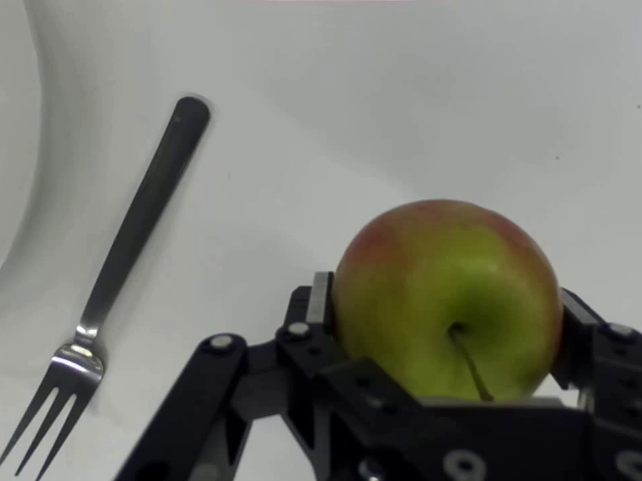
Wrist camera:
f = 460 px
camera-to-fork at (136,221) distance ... 21 centimetres
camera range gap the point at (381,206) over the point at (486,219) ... 8 centimetres
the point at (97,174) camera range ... 21 centimetres
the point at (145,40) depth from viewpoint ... 20 centimetres
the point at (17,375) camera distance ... 23 centimetres
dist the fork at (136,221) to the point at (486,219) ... 16 centimetres
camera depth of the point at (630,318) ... 23 centimetres
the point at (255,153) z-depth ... 21 centimetres
